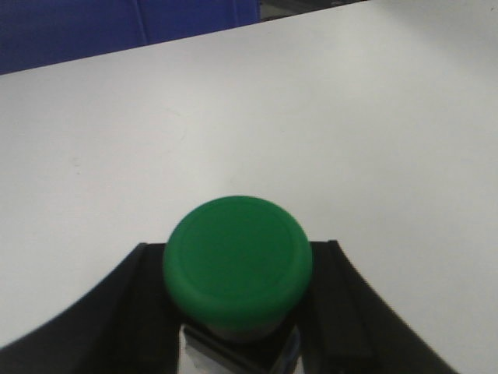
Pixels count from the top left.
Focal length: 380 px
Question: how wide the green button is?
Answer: 3.6 cm

